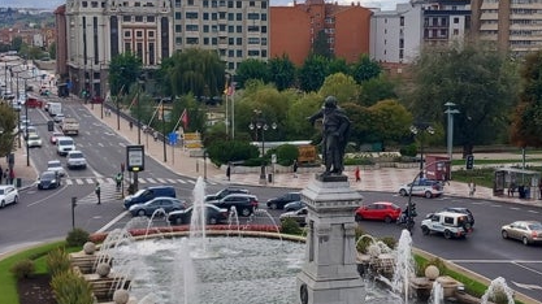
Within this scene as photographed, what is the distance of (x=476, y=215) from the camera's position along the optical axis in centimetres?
5418

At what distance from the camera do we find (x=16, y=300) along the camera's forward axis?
32417mm

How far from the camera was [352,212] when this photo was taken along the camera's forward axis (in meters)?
25.1

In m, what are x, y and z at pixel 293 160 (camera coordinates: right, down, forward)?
(1.90, 0.73, 75.09)

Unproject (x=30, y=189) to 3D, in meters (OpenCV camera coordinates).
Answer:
(-17.85, 2.75, 64.32)

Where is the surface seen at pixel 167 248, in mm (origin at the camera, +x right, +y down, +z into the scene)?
(-4992, 4647, 41626)

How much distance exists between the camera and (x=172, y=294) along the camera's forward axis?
3289 cm

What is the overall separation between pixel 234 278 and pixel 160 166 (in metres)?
43.7

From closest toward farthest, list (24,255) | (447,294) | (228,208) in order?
1. (447,294)
2. (24,255)
3. (228,208)

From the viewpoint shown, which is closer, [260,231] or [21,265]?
[21,265]

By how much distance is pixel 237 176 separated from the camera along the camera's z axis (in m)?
72.4

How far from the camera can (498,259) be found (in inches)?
1631

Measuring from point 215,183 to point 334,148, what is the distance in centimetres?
4289

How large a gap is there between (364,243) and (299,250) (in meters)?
3.21

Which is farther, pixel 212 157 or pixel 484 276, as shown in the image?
pixel 212 157

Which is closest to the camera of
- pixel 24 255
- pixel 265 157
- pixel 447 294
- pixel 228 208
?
pixel 447 294

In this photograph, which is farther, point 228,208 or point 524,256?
point 228,208

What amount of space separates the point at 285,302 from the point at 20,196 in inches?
1337

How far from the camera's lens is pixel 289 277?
118ft

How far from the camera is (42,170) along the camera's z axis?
7465cm

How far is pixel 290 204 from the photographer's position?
52984 mm

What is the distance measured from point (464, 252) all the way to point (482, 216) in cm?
1141

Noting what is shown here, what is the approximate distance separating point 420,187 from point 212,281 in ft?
96.3
